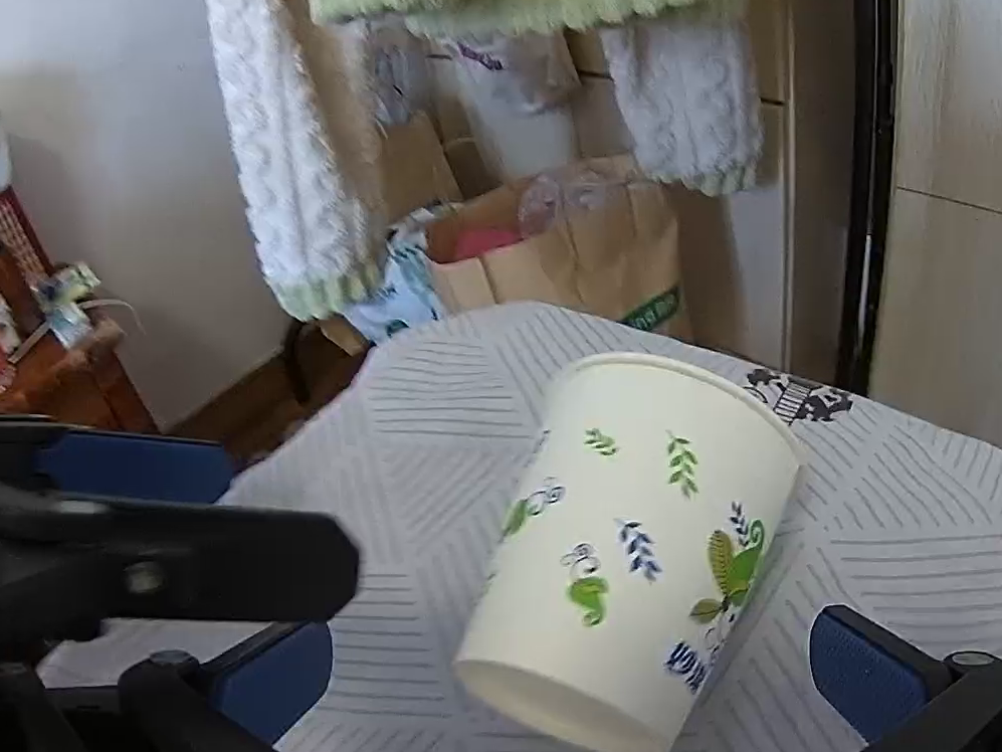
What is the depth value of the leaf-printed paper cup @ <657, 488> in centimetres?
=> 15.9
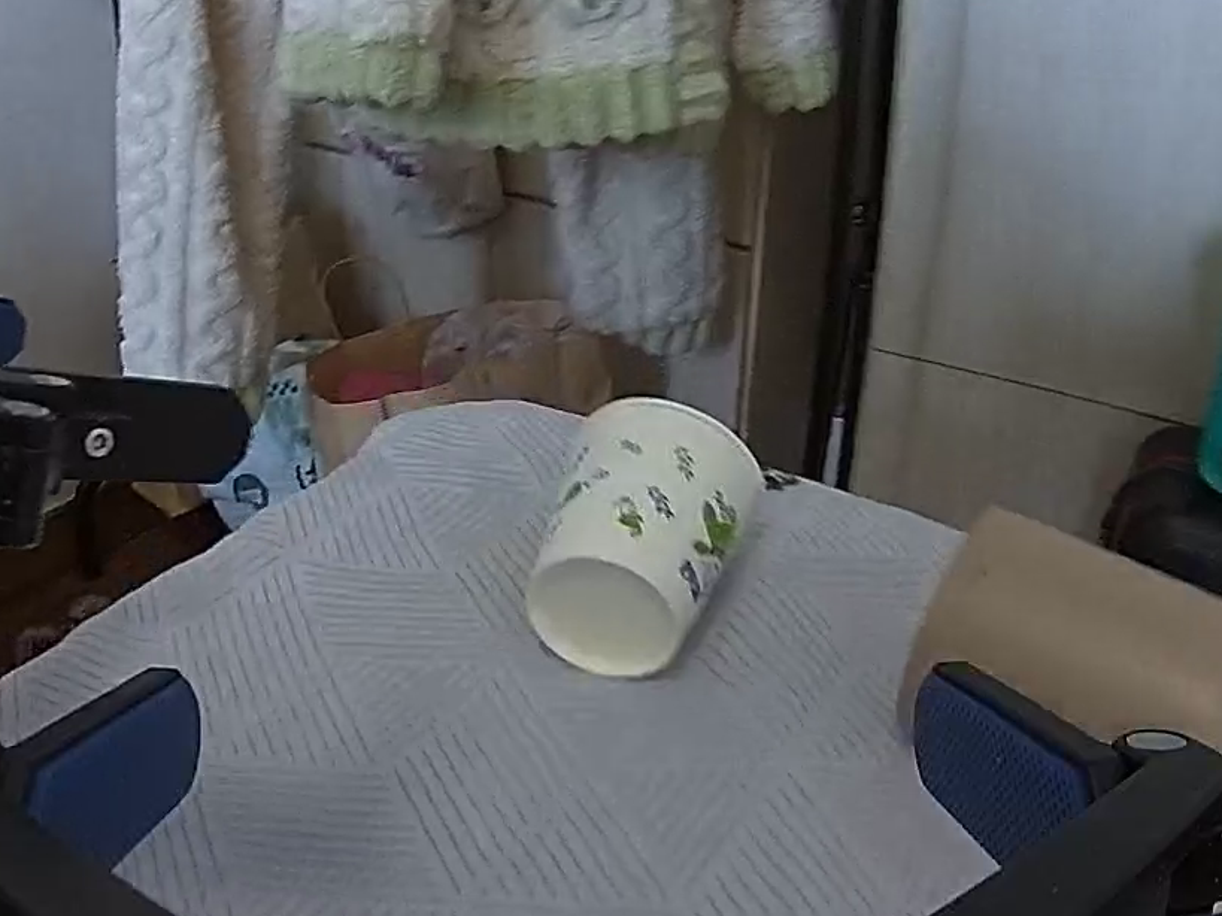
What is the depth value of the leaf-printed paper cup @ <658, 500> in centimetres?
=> 36.1
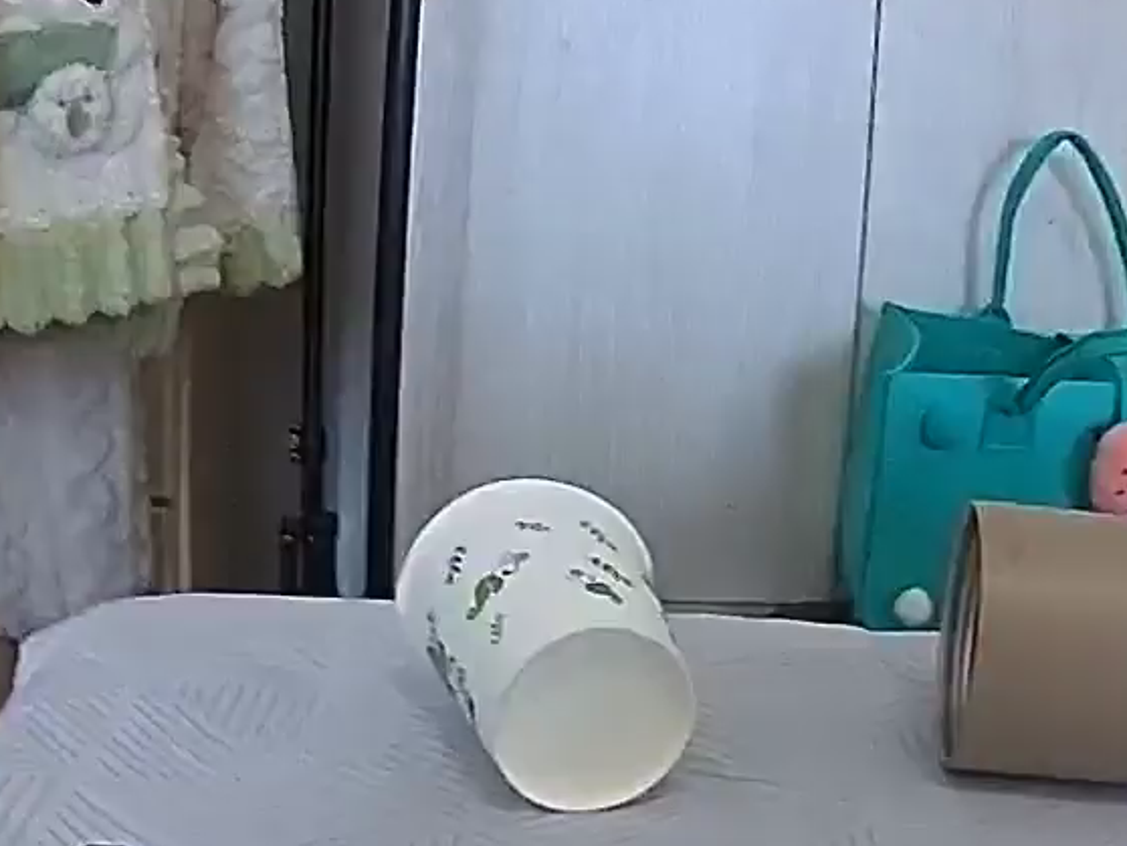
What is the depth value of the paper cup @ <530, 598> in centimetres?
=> 37.2
